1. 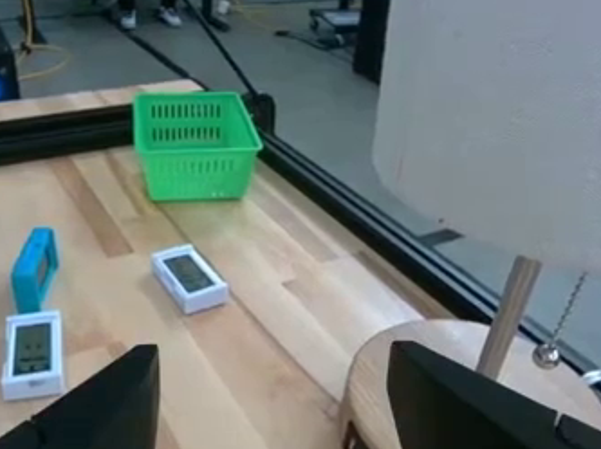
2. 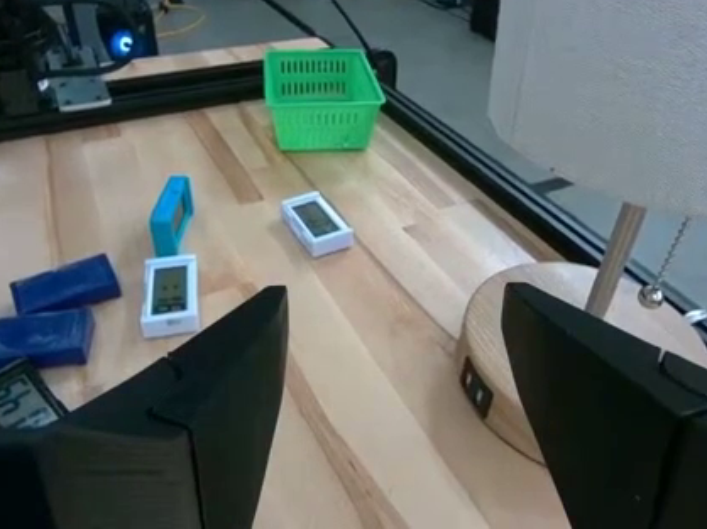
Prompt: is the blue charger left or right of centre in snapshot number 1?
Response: left

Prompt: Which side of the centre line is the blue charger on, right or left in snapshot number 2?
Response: left

